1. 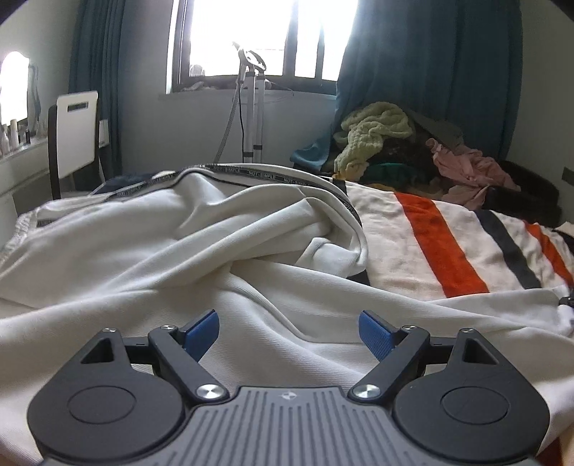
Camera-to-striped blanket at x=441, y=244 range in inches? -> 17.5 inches
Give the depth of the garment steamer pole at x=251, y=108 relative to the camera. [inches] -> 53.1 inches
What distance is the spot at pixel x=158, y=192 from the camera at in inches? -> 13.9 inches
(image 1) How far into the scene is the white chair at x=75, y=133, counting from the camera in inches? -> 32.0 inches
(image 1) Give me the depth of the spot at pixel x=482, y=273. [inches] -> 15.0 inches
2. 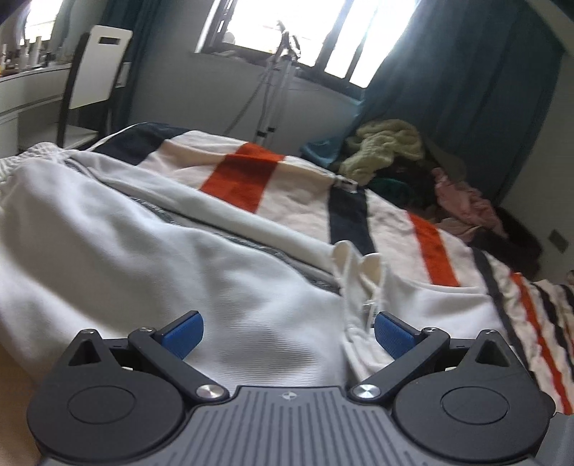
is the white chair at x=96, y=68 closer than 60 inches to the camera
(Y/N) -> Y
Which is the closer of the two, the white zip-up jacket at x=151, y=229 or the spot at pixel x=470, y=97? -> the white zip-up jacket at x=151, y=229
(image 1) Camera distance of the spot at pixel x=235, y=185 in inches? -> 15.2 inches
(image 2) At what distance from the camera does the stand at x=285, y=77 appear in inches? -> 51.0 inches
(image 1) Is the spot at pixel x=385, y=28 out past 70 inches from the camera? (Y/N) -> N
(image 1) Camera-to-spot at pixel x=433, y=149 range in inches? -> 45.4 inches
